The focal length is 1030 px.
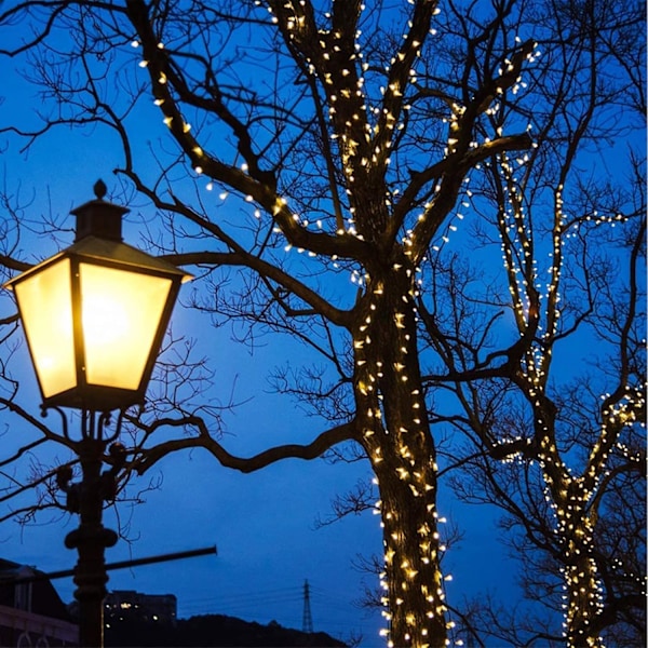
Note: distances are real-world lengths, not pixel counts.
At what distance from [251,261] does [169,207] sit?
57cm

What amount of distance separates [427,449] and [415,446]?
0.27 feet

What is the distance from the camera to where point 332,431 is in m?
5.89

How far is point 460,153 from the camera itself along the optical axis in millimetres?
5551

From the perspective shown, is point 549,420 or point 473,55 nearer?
point 473,55

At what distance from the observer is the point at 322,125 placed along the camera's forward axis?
601cm

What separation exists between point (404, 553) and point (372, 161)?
2.32 m

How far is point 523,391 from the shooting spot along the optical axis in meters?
8.66

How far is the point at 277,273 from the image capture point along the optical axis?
20.0 ft

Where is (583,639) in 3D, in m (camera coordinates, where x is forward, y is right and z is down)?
(6.75, 1.70, 2.07)

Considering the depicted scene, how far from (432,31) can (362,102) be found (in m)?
0.85

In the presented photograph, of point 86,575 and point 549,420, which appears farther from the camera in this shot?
point 549,420

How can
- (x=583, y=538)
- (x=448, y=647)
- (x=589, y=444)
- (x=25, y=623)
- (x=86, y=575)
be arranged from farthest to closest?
(x=25, y=623) > (x=589, y=444) > (x=583, y=538) > (x=448, y=647) > (x=86, y=575)

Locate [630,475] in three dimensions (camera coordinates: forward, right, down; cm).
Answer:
(999, 297, 147)

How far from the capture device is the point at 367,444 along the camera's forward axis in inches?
222

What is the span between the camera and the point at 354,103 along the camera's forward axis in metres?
6.37

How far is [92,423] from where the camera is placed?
302cm

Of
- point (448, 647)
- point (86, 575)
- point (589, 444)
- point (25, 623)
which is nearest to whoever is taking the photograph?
point (86, 575)

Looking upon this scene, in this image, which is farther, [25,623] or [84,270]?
[25,623]

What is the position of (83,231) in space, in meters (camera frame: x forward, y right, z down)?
(3.22, -0.75, -0.29)

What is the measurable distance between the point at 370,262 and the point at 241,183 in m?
0.85

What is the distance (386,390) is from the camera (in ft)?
18.7

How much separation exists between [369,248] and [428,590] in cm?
186
